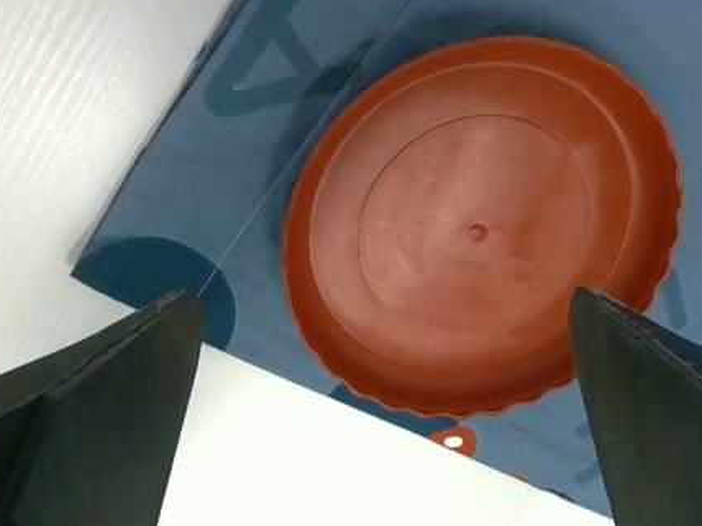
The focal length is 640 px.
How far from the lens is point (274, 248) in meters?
0.271

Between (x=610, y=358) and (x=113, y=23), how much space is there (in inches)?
7.79

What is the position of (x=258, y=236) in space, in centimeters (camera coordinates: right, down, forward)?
(-3.8, -1.1, 26.8)

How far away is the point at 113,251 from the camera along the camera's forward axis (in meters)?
0.262

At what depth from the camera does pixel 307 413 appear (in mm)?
314

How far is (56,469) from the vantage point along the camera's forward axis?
3.52 inches

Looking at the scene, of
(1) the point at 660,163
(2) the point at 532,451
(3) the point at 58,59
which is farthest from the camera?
(2) the point at 532,451

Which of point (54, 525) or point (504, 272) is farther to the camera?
point (504, 272)

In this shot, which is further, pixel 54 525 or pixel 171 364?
pixel 171 364

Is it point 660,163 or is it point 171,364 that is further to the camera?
point 660,163

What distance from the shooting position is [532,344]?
0.310 metres

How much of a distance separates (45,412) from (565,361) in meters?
0.266

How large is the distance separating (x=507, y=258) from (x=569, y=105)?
73 millimetres

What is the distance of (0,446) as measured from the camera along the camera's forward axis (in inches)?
3.03

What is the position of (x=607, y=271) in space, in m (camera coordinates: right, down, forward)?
(0.121, 0.004, 0.298)

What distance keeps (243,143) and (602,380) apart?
0.168 m

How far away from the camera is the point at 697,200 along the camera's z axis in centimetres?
28.7

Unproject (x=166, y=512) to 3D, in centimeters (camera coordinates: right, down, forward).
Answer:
(-9.2, 12.4, 33.1)

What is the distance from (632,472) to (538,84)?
0.583 ft

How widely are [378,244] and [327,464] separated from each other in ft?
0.408

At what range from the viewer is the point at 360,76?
24.2 centimetres

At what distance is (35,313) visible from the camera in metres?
0.272

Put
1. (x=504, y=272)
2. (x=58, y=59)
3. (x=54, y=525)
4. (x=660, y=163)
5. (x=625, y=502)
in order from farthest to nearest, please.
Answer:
(x=504, y=272) > (x=660, y=163) > (x=58, y=59) > (x=625, y=502) > (x=54, y=525)
